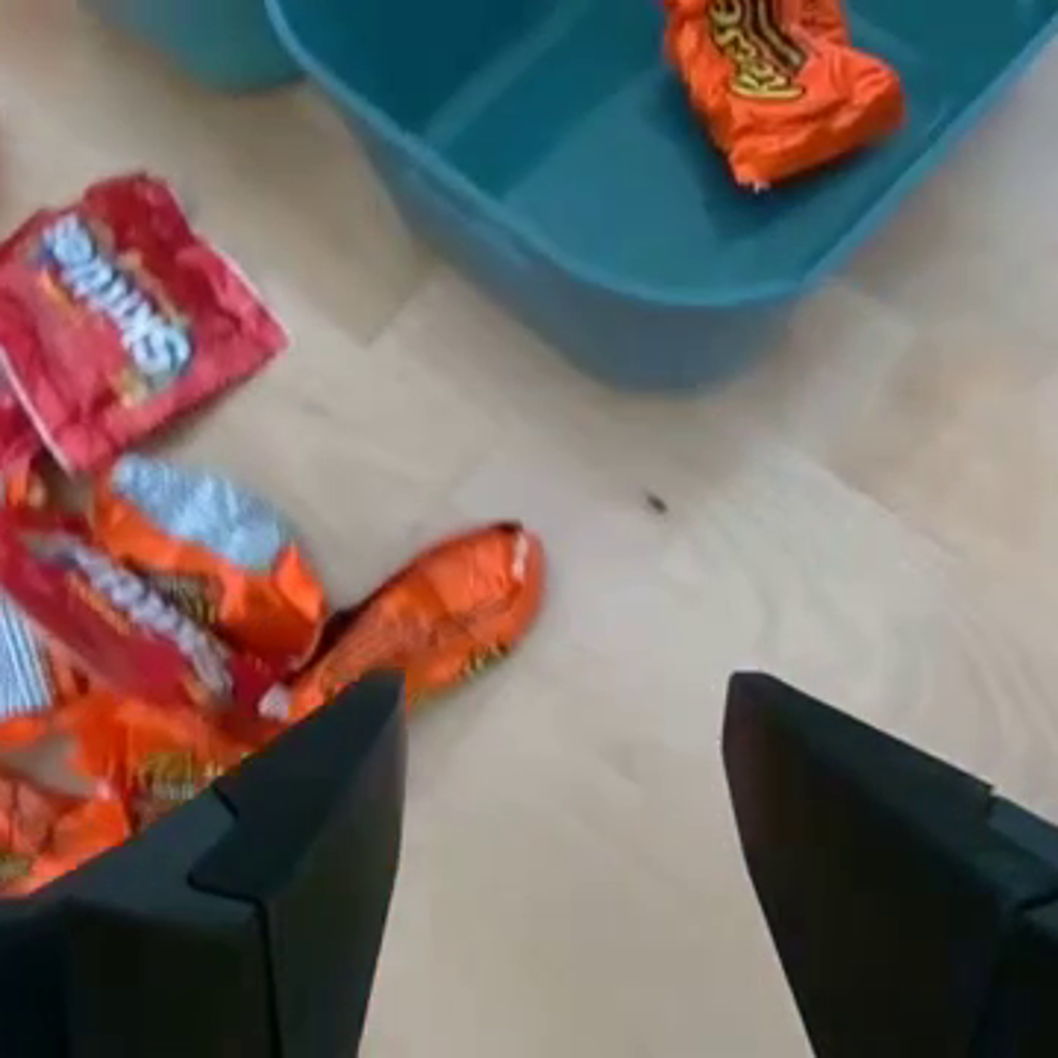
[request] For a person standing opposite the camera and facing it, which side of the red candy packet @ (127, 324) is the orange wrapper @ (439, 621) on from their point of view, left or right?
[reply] Left
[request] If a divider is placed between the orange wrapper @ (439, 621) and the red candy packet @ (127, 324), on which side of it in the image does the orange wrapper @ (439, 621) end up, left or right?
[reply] Right
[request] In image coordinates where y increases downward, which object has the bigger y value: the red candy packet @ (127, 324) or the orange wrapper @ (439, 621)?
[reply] The orange wrapper
